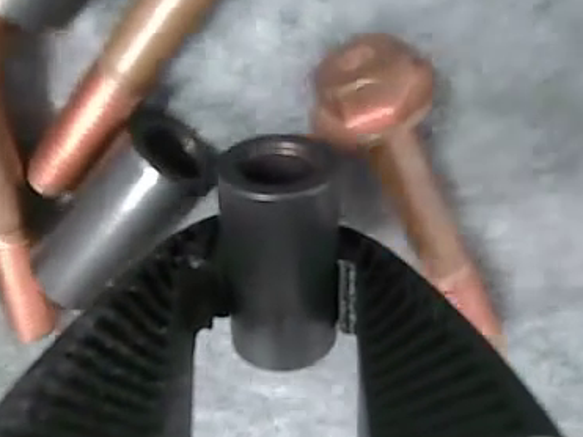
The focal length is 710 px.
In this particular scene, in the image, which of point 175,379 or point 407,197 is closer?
point 175,379

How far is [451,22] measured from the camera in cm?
10.6

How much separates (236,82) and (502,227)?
0.182 ft

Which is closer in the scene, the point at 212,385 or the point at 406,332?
the point at 406,332

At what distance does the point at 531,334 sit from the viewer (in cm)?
14.7

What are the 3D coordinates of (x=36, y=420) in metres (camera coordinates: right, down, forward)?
(-0.030, 0.024, 0.089)

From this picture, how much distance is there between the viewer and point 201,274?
4.55 inches

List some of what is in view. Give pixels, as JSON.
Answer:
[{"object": "short dark-grey metal sleeve", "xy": [278, 192]}]

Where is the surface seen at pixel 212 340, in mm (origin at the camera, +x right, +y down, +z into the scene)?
(-16, 25, 153)

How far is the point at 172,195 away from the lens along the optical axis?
12.0 centimetres

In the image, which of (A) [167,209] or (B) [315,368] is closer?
(A) [167,209]

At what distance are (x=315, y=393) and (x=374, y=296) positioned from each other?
0.06m

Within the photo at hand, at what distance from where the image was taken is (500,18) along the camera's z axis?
0.11m

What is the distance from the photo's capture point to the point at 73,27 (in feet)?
0.38

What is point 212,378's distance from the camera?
15.8 cm

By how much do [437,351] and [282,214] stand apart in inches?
1.14

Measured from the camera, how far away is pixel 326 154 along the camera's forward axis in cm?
11.7
